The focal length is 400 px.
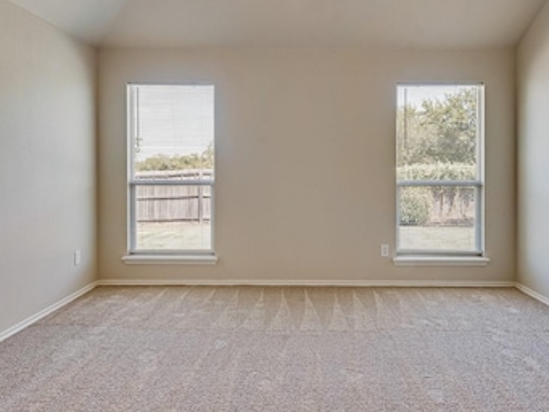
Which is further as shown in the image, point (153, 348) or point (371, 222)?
point (371, 222)

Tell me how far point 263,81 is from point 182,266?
2.00 meters

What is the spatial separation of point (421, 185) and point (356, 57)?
4.68 ft

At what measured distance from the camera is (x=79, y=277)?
3934mm

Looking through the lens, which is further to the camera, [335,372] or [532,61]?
[532,61]

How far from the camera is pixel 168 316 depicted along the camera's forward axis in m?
3.37

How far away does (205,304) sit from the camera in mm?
3599

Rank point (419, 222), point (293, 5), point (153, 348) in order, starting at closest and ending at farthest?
point (153, 348) → point (293, 5) → point (419, 222)

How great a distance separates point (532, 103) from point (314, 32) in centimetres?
210

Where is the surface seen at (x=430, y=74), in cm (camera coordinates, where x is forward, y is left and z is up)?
(376, -154, 130)

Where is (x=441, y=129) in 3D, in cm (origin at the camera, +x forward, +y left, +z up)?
(389, -169, 78)

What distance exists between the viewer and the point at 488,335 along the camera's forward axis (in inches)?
113

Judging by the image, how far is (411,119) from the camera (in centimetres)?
388

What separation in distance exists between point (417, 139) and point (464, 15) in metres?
1.20

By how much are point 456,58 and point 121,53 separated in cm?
329

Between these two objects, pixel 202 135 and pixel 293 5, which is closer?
pixel 293 5

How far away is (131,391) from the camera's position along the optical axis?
2323 mm

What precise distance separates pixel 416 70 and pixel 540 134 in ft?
4.10

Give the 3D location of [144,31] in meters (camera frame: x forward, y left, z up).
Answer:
(3.75, 1.21, 1.66)

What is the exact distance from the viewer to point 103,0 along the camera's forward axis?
334 centimetres

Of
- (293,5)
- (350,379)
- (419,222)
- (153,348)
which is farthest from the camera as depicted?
(419,222)

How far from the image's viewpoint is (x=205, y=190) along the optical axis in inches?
163

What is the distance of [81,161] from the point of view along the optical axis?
153 inches
